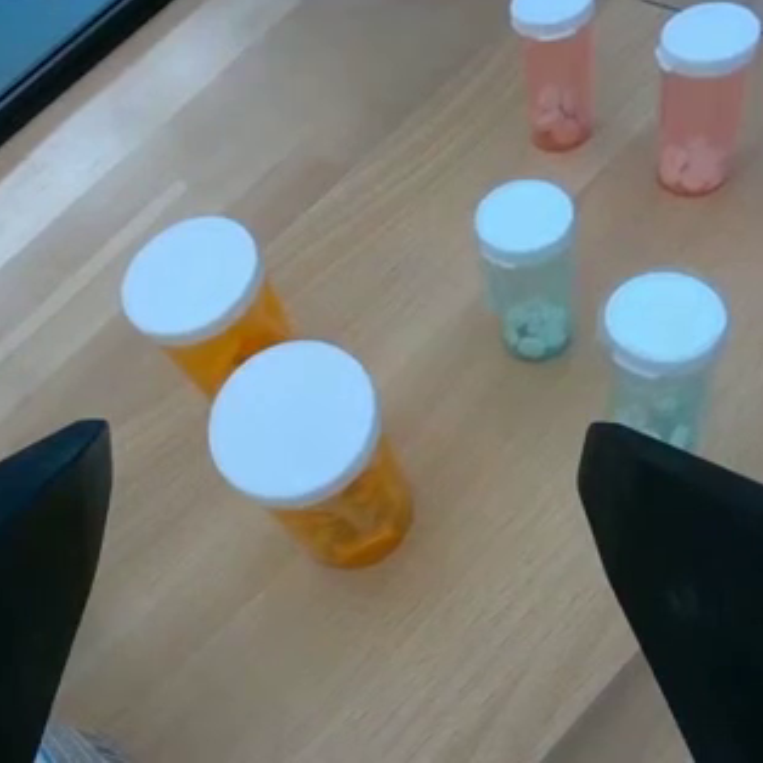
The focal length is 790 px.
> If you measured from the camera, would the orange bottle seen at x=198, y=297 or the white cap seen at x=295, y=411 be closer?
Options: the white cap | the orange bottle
the white cap
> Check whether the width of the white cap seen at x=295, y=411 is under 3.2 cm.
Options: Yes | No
No
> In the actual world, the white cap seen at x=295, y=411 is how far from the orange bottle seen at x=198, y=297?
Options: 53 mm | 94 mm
53 mm
